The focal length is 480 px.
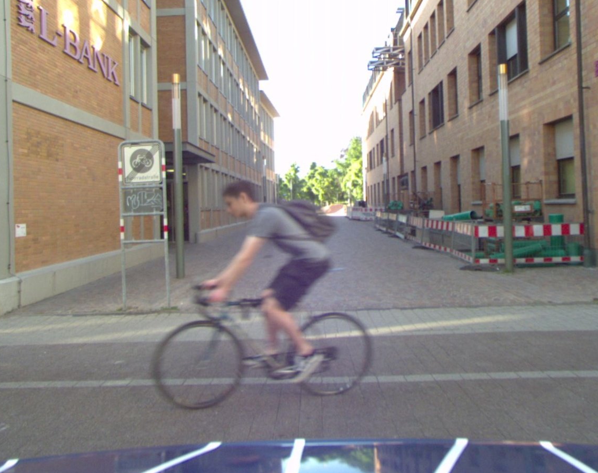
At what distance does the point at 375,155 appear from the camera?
49.7 metres

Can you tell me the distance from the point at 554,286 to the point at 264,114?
45.6 metres

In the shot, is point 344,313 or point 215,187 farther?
point 215,187

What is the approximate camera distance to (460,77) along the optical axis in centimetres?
1934

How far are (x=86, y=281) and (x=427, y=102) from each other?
68.2 ft

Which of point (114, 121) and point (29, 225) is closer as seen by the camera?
point (29, 225)

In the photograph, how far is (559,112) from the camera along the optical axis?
11.7 m

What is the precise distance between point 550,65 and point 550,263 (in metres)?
5.17

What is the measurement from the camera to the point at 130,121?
1297 centimetres

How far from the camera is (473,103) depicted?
1840 cm

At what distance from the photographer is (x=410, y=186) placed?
101ft

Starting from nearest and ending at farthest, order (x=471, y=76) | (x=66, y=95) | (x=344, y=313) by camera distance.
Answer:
(x=344, y=313)
(x=66, y=95)
(x=471, y=76)

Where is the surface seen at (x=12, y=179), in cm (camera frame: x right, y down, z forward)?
(-480, -96, 799)

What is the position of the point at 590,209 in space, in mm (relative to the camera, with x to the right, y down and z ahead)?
(6472, -620, 10611)

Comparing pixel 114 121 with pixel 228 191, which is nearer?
pixel 114 121

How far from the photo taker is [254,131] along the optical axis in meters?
39.3

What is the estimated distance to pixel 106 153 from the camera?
11.6 m

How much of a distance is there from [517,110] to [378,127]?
32.6 meters

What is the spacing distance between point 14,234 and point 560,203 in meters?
12.6

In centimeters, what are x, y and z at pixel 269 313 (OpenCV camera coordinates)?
(-22, 54, 350)

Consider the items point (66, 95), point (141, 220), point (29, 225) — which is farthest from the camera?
point (141, 220)

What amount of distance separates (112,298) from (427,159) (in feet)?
67.9

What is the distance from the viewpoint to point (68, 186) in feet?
32.1
